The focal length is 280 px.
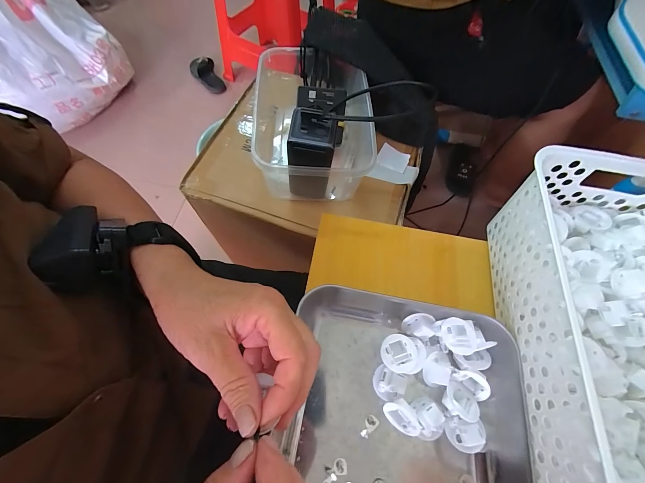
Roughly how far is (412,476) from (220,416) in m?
0.172

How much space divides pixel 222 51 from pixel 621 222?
58.77 inches

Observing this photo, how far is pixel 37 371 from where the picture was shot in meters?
0.149

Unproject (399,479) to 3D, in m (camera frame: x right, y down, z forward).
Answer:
(0.065, 0.200, 0.232)

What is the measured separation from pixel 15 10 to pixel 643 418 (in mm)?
1723

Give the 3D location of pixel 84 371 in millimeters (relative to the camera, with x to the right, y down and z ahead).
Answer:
(-143, 78, 166)

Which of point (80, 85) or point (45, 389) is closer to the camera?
point (45, 389)

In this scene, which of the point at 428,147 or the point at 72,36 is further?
the point at 72,36

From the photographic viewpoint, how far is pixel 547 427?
0.200 metres

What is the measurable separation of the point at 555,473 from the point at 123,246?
1.105 ft

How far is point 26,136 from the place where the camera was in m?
0.224

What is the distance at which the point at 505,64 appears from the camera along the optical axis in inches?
19.21

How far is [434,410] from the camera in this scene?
24.5cm

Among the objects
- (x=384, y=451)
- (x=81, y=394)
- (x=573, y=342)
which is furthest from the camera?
(x=384, y=451)

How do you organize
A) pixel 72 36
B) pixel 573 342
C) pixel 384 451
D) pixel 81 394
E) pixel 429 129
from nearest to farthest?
pixel 81 394
pixel 573 342
pixel 384 451
pixel 429 129
pixel 72 36

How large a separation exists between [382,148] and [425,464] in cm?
42.4

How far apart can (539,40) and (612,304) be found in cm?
43.3

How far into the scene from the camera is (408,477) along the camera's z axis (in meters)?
0.233

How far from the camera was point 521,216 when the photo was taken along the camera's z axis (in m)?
0.273

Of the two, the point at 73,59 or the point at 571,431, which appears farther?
the point at 73,59

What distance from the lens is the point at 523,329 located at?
0.239 metres

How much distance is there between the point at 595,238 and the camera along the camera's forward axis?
281mm

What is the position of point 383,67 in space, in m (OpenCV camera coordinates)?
(0.100, -0.288, 0.456)
